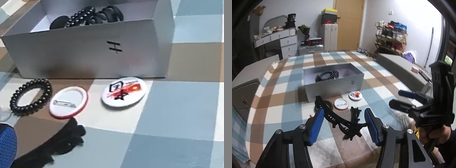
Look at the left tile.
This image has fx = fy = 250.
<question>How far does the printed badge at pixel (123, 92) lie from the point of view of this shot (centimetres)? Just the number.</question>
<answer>22.9</answer>
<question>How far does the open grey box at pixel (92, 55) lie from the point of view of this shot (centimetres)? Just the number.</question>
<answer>24.7</answer>
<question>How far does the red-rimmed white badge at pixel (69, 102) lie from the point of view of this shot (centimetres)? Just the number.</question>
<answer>24.2</answer>
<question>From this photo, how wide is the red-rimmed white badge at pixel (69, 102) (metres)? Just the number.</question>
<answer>0.042</answer>
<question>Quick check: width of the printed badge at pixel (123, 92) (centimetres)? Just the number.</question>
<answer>4.3</answer>
